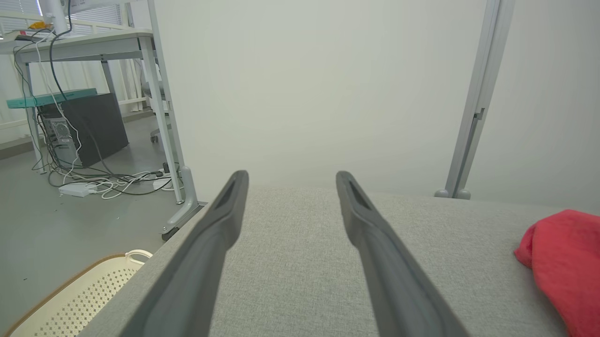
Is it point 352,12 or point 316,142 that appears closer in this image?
point 352,12

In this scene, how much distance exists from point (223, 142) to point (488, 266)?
80.0 centimetres

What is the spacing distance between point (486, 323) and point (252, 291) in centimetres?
25.0

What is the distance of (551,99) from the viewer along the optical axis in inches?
22.80

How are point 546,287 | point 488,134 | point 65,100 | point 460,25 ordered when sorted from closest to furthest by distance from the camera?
1. point 546,287
2. point 460,25
3. point 488,134
4. point 65,100

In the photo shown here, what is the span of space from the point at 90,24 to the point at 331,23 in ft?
10.802

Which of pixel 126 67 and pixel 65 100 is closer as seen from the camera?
pixel 65 100

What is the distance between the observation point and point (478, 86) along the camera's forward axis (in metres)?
0.604

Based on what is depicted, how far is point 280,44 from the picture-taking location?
0.673 m

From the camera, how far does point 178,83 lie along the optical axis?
0.796m

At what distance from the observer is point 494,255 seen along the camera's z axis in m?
0.301

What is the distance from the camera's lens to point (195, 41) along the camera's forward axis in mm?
726

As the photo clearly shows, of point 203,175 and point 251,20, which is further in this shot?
point 203,175

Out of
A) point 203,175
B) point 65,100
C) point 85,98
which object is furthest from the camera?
point 85,98

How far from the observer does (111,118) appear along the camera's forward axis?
1.689 m

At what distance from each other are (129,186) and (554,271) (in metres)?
1.600

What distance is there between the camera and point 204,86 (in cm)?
77.9

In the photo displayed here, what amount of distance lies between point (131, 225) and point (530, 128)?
1.452m

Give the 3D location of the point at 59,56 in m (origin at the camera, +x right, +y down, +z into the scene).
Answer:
(-1.180, -0.524, 1.044)

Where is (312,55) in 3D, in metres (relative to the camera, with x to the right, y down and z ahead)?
(0.035, -0.317, 0.666)

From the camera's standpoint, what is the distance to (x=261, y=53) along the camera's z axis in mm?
695

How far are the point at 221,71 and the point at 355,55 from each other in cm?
42.7

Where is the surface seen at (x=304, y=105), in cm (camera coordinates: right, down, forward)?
(1.5, -18.4, 72.5)
